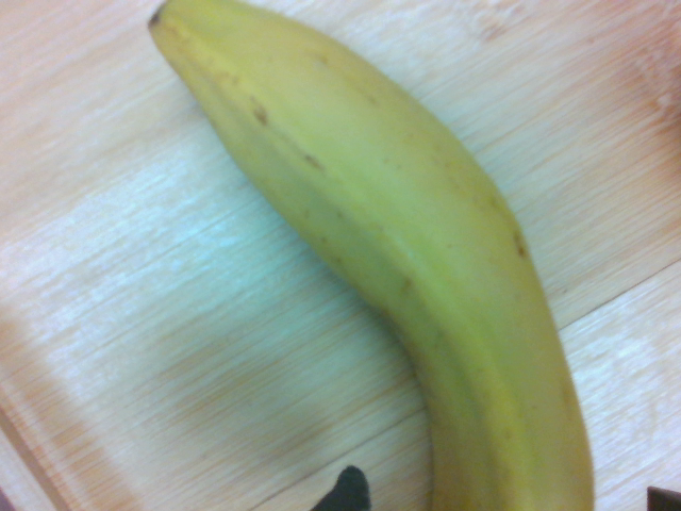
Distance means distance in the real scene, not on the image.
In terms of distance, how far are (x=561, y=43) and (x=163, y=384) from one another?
13.3cm

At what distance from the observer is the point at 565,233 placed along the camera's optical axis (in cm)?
16.8

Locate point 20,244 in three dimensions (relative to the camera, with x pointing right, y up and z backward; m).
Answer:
(-0.079, 0.001, -0.159)

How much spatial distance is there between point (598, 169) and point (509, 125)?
0.03 m

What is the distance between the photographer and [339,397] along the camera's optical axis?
167 millimetres

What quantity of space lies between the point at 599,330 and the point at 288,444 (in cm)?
8.6

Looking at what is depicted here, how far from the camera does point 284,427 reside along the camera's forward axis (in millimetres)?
166

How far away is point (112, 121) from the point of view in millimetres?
160

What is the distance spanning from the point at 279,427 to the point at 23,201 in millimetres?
84

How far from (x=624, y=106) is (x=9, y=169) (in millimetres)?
155

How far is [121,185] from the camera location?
161 mm

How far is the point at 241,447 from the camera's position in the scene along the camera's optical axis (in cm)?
16.5

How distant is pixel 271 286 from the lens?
164 millimetres

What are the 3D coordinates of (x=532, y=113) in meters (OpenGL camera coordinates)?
(0.049, 0.035, -0.166)

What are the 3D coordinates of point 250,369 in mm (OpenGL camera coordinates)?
(-23, -31, -165)

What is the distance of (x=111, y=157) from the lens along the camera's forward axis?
0.16m

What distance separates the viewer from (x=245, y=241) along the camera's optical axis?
16.4cm
